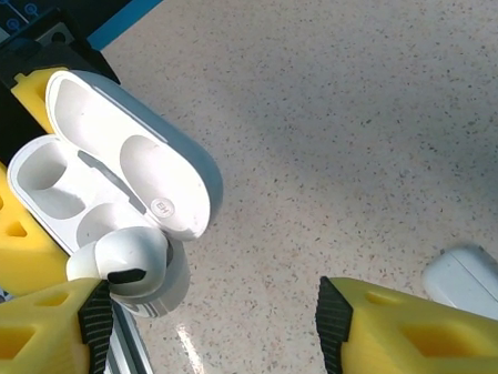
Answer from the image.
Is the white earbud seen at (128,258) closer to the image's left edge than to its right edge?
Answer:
Yes
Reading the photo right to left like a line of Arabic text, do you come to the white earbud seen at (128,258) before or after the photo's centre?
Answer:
After
